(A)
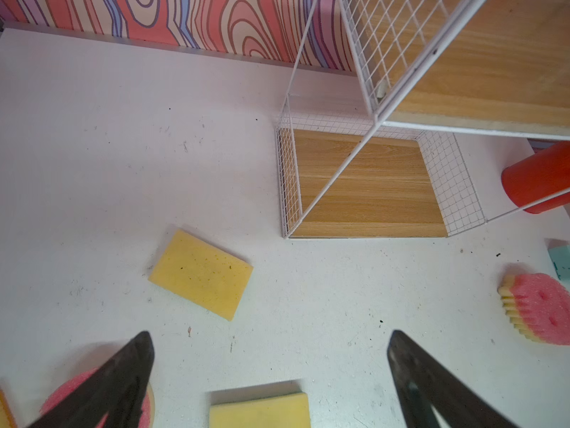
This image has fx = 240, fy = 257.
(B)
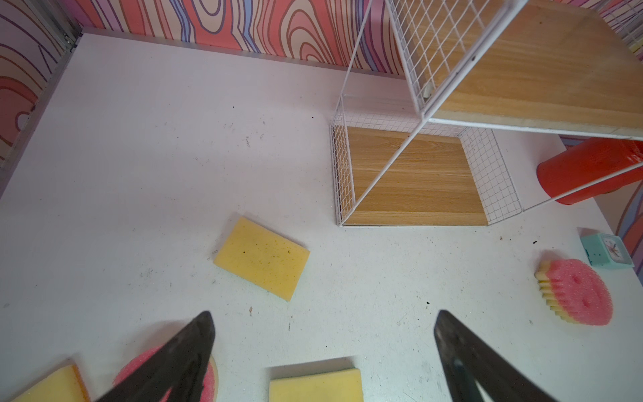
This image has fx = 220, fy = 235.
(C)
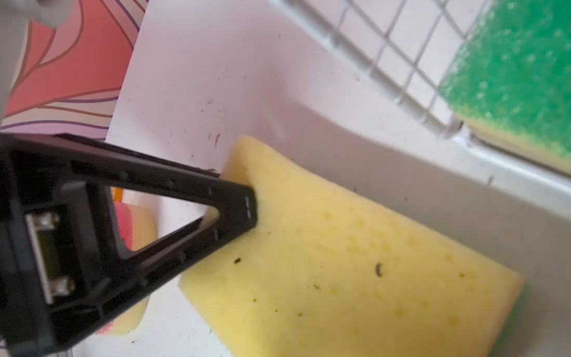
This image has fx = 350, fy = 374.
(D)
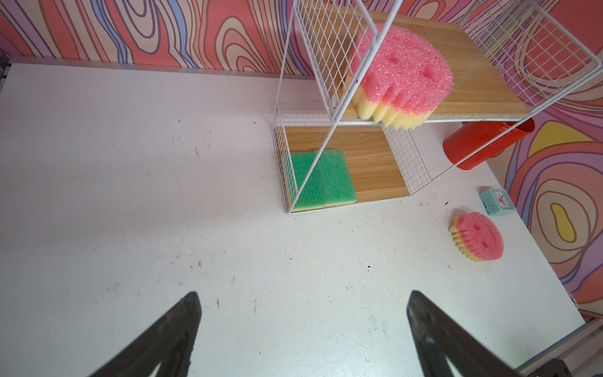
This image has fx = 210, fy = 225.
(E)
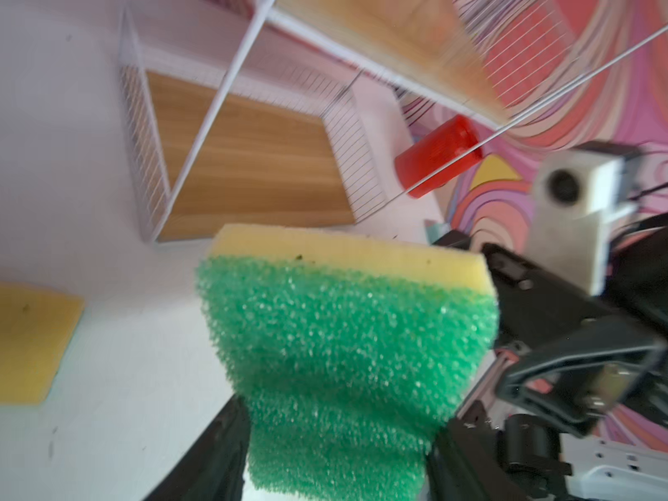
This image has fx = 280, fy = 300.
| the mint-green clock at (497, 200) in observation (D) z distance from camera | 52.9 cm |
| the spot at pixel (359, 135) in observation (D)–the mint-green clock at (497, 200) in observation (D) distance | 38.0 cm |
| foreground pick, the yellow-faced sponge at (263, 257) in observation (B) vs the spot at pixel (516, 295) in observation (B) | the yellow-faced sponge at (263, 257) in observation (B) |
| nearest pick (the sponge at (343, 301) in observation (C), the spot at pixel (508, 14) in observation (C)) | the spot at pixel (508, 14) in observation (C) |
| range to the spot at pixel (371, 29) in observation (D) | 14.6 cm |
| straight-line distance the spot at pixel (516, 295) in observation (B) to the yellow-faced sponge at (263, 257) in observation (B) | 43.6 cm |
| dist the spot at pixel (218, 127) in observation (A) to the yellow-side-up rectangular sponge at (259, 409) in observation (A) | 38.5 cm |
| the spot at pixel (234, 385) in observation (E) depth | 8.0 cm |
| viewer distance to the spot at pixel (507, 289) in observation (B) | 39.1 cm |
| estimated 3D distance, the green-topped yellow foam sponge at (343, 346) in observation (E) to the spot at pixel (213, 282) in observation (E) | 3.3 cm |
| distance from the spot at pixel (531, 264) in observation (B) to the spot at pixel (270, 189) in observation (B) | 49.8 cm |
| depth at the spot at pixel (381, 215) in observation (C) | 11.2 cm |
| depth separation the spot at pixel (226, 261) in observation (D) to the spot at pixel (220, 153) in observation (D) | 7.9 cm |
